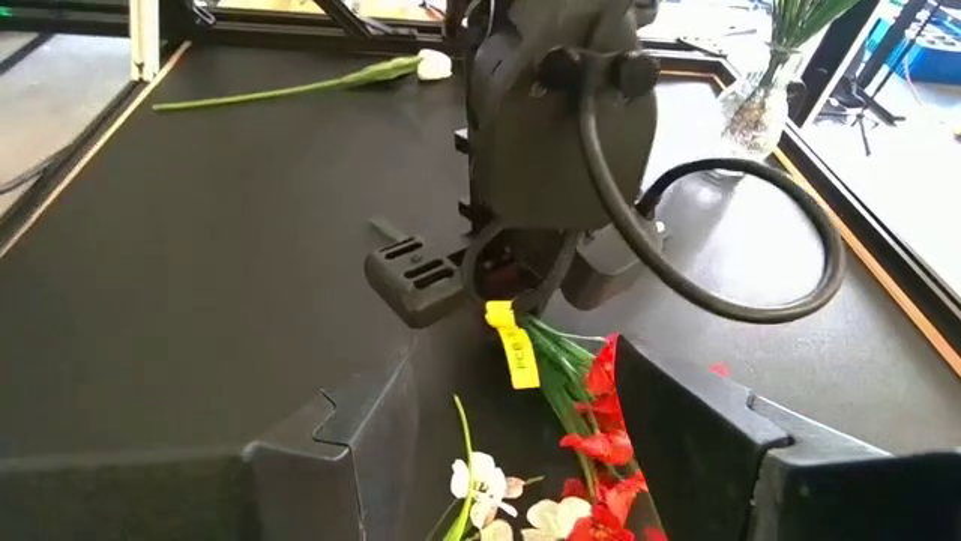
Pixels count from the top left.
In the wrist camera view, aligning the jaws with the red flower at [608, 448] takes a move of 54 mm to the right and 133 mm down.
Distance from the fingertips to the white flower at [551, 517]: 189 mm.
